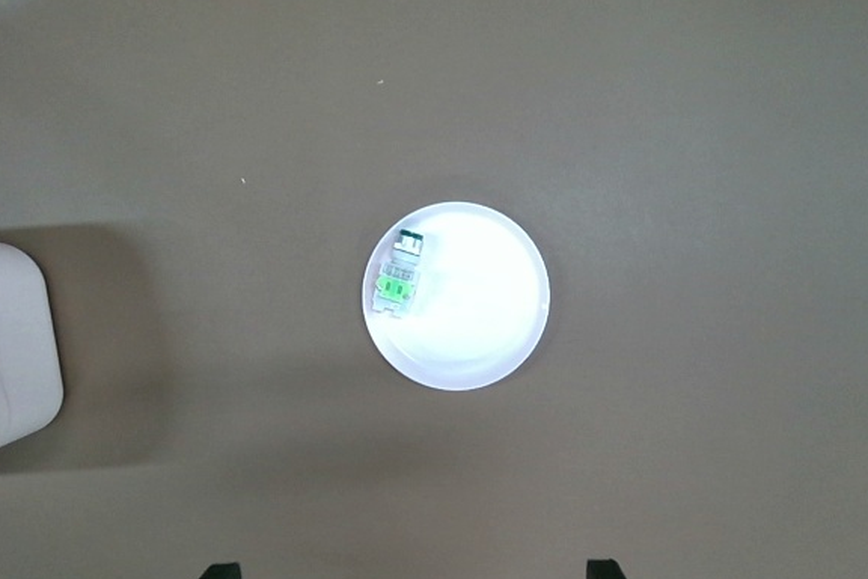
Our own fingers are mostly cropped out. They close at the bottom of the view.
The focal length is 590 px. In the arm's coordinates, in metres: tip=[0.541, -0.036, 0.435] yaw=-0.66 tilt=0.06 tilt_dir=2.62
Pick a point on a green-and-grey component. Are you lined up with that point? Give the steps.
Green-and-grey component: at (395, 290)
Where the gripper would land: (465, 364)
Offset right in the picture ≈ -0.066 m
Offset up in the picture ≈ 0.077 m
Picture right, in the arm's axes = (cos(yaw), sin(yaw)) = (cos(-0.66), sin(-0.66)) = (0.790, -0.613)
Picture up, in the arm's axes = (-sin(yaw), cos(yaw)) = (0.613, 0.790)
Move = offset right × picture right + offset up × picture up = -0.066 × (0.790, -0.613) + 0.077 × (0.613, 0.790) = (-0.005, 0.101) m
New position = tip + move = (0.541, -0.036) + (-0.005, 0.101) = (0.536, 0.065) m
Distance to move = √((-0.005)² + 0.101²) = 0.101 m
Lined up (within 0.02 m)? 0.101 ≥ 0.02, so no
